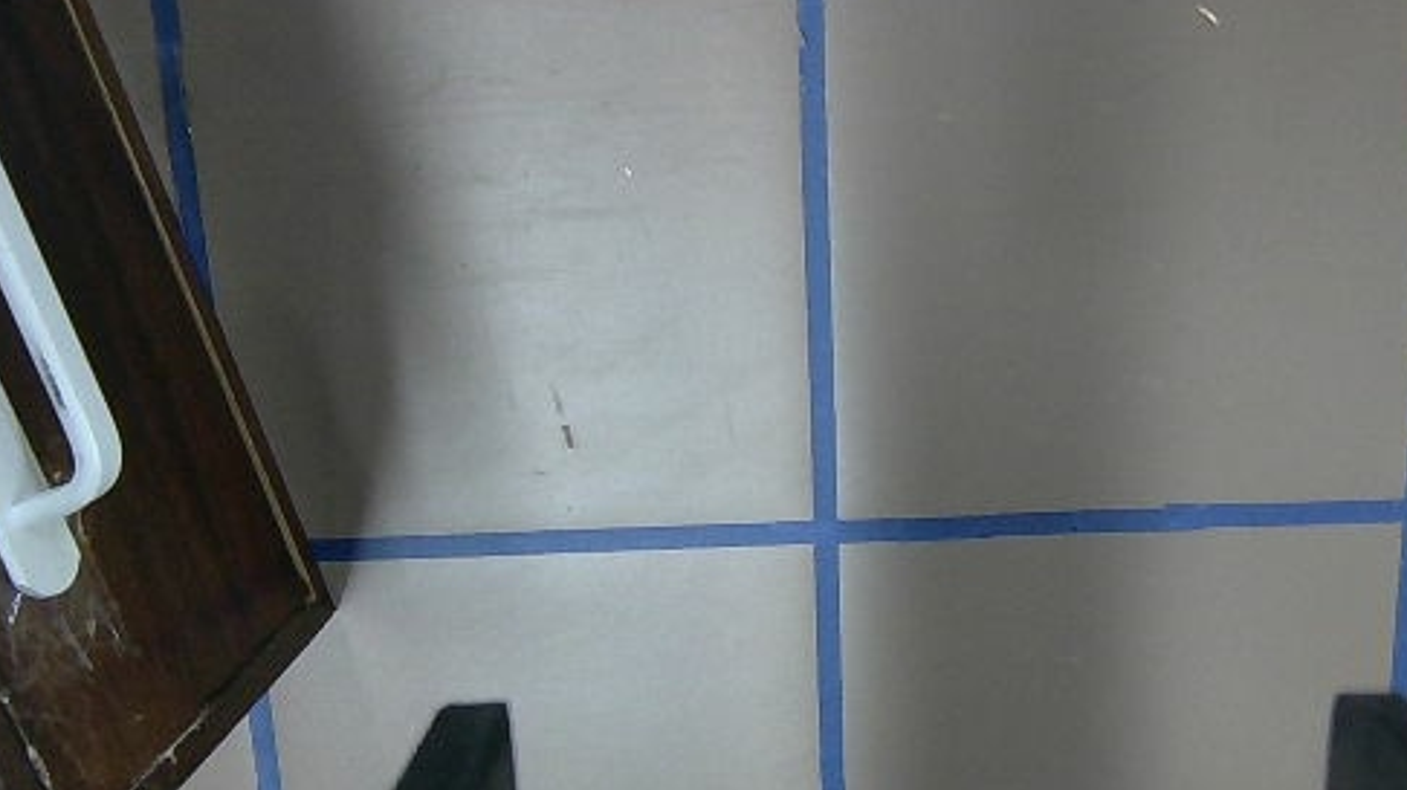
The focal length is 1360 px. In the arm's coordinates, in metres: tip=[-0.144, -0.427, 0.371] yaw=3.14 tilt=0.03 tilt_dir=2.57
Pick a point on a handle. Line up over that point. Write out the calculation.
Handle: pixel (24, 510)
Spot straight below the gripper: (853, 288)
Offset right in the image ≈ -0.223 m
Offset up in the image ≈ -0.030 m
Image right, in the arm's axes = (cos(yaw), sin(yaw)) = (cos(3.14), sin(3.14)) = (-1.000, 0.002)
Image up, in the arm's axes = (-sin(yaw), cos(yaw)) = (-0.002, -1.000)
Move = offset right * image right + offset up * image up = -0.223 * (-1.000, 0.002) + (-0.030) * (-0.002, -1.000) = (0.223, 0.030) m
Goal = tip + move = (-0.144, -0.427) + (0.223, 0.030) = (0.079, -0.397) m
Distance to move = sqrt(0.223^2 + 0.030^2) = 0.225 m
Already lined up (within 0.02 m)? 0.225 >= 0.02, so no
